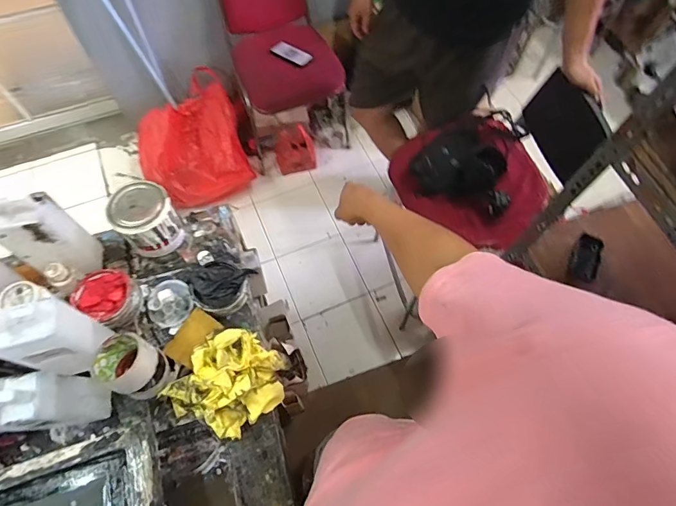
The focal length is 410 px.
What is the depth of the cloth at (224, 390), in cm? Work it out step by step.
Edges: (248, 330), (178, 418)
Physical size parallel to the image plane ≈ 19.1 cm
Apparent size = √((248 − 178)² + (418 − 330)²) = 112 px
Depth = focal length × physical size / apparent size = 410 × 19.1 / 112 = 69.9 cm
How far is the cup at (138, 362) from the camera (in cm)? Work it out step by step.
Edges: (100, 345), (163, 389)
Physical size parallel to the image plane ≈ 12.6 cm
Apparent size = √((163 − 100)² + (389 − 345)²) = 77 px
Depth = focal length × physical size / apparent size = 410 × 12.6 / 77 = 67.1 cm
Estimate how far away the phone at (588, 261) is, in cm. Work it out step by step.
Edges: (591, 234), (580, 282)
Physical size parallel to the image plane ≈ 10.3 cm
Apparent size = √((591 − 580)² + (282 − 234)²) = 49 px
Depth = focal length × physical size / apparent size = 410 × 10.3 / 49 = 86.2 cm
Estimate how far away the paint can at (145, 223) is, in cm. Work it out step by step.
Edges: (124, 185), (167, 254)
Physical size parallel to the image plane ≈ 15.0 cm
Apparent size = √((167 − 124)² + (254 − 185)²) = 81 px
Depth = focal length × physical size / apparent size = 410 × 15.0 / 81 = 75.9 cm
